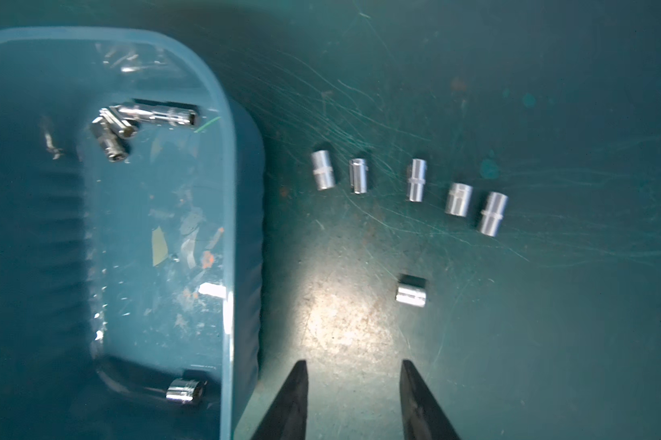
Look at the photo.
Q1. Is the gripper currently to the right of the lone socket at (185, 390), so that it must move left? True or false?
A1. true

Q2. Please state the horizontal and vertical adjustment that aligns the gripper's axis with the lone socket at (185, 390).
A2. left 5 in, then down 4 in

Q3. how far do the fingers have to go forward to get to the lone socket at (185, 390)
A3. approximately 3 in

